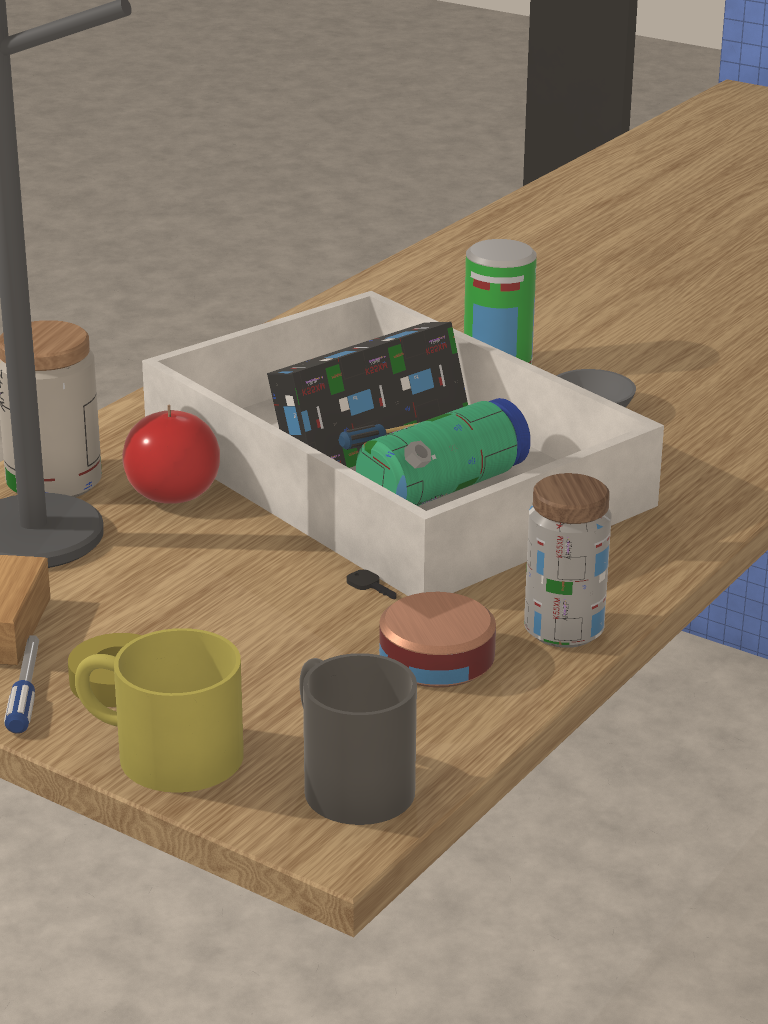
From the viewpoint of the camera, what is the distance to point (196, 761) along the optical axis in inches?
53.77

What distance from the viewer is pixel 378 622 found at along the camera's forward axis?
1569mm

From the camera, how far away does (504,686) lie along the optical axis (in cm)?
149.1

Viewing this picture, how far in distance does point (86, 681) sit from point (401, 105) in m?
4.513

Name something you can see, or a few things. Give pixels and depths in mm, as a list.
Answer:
- can (439, 637): 1484 mm
- key (368, 582): 1615 mm

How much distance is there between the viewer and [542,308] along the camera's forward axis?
2122 mm

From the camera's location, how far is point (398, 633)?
4.882 ft

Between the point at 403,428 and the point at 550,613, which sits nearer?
the point at 550,613

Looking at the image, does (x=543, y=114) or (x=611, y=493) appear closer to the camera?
(x=611, y=493)

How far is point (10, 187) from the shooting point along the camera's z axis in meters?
1.534

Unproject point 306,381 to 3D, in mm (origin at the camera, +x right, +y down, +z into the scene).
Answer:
(-65, -109, 1732)

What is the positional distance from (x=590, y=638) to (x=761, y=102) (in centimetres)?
142.8

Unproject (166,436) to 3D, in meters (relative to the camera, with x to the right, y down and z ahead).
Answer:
(-0.178, -0.062, 1.695)

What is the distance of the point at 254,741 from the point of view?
4.685 feet

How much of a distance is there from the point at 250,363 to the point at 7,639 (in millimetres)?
471

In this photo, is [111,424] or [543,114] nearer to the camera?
[111,424]

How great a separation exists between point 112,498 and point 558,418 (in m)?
0.389

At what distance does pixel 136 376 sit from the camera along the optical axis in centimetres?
412.1
